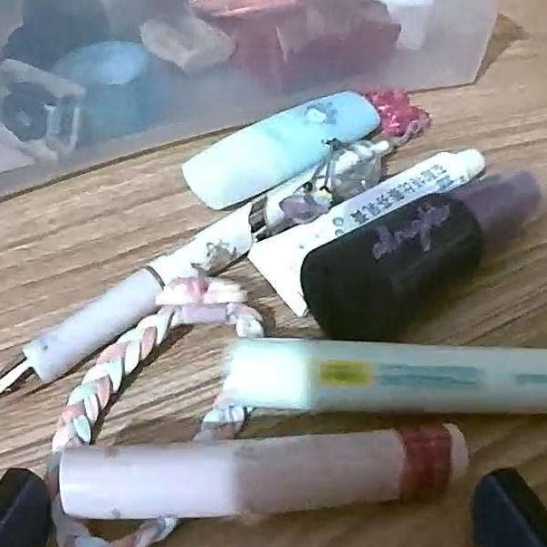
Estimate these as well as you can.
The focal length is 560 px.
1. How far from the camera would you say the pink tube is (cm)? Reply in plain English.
It's about 10.3 cm away.
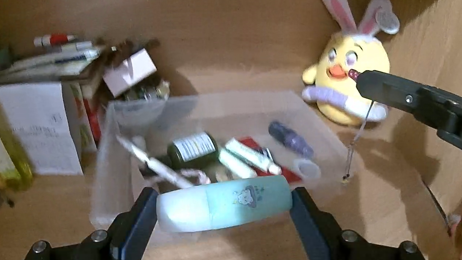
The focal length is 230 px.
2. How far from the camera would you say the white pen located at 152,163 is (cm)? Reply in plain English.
It's about 23.0 cm away.
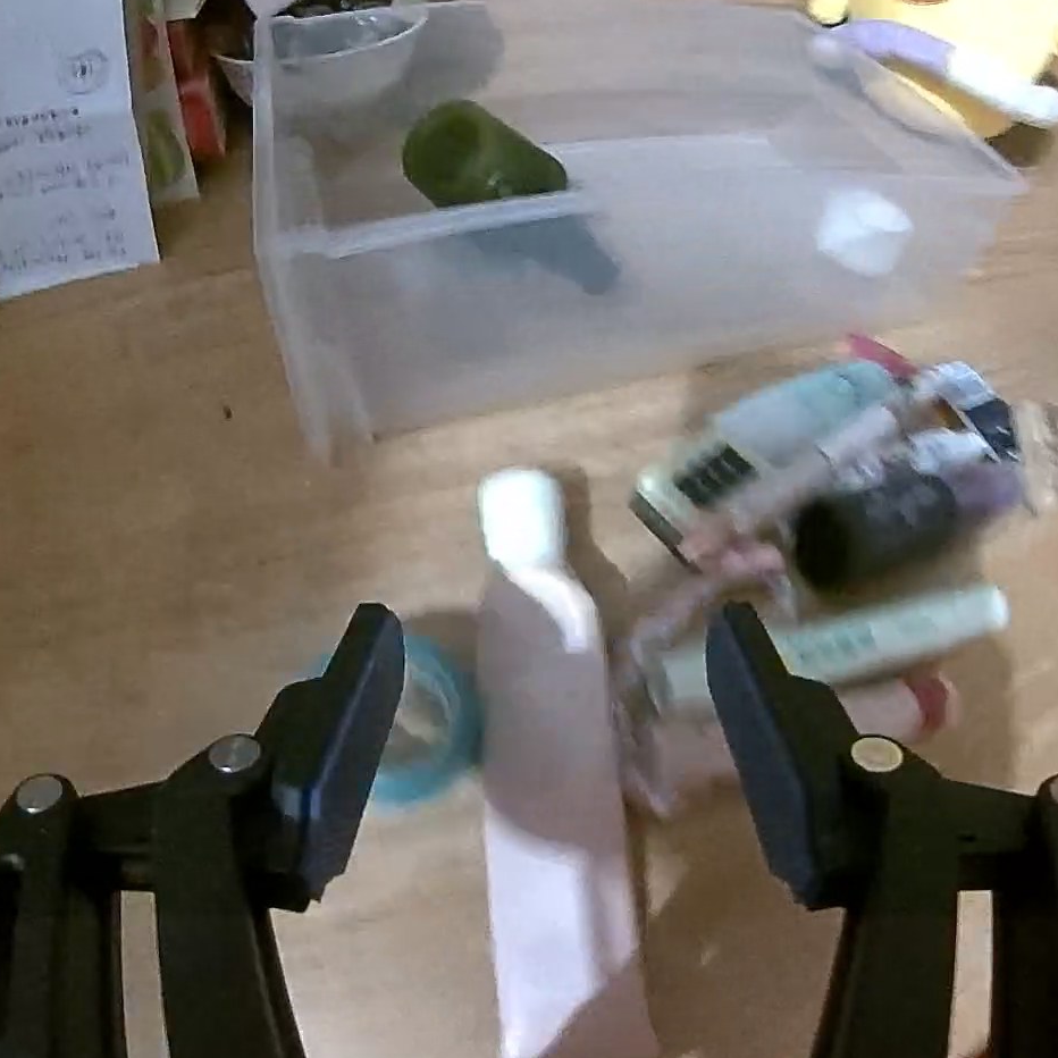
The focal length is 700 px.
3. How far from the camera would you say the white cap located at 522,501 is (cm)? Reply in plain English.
It's about 17.2 cm away.
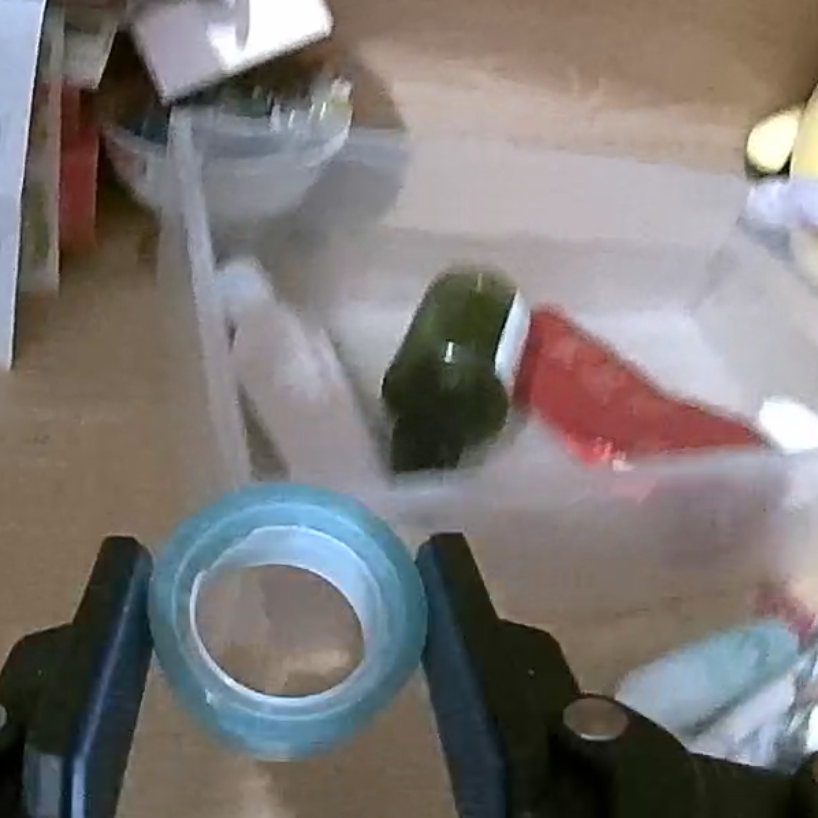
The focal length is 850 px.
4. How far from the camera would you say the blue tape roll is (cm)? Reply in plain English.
It's about 11.9 cm away.
